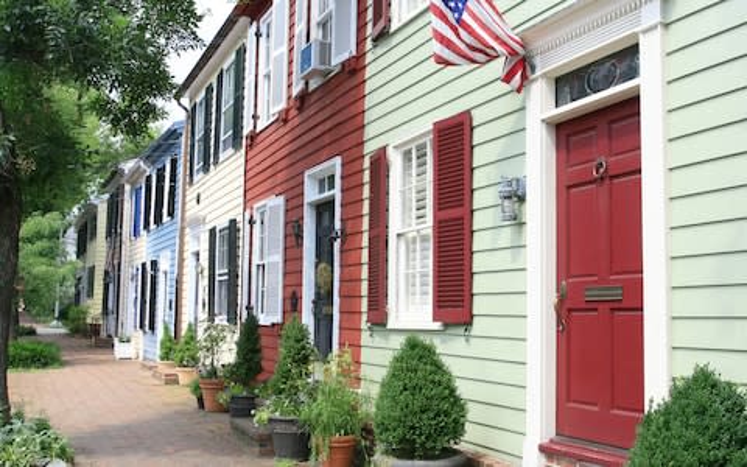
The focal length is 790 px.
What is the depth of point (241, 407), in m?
9.305
